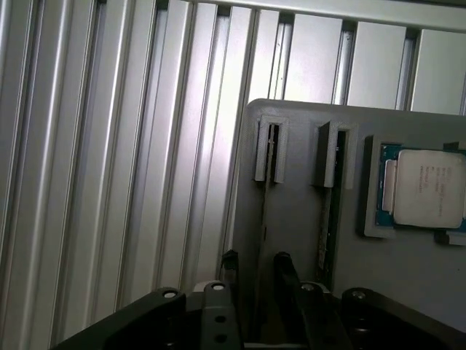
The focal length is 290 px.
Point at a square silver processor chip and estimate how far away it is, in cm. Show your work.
Pixel: (431, 176)
Edge pixels: (427, 227), (433, 151)
Span in the image = sqrt((433 - 427)^2 + (227 - 151)^2) = 76 px
Actual span: about 4.2 cm
Depth = focal length * actual span / span in the image = 290 * 4.2 / 76 = 16.0 cm
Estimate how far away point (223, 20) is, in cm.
18.8
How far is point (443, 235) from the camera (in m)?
0.162
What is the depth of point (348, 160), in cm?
14.9
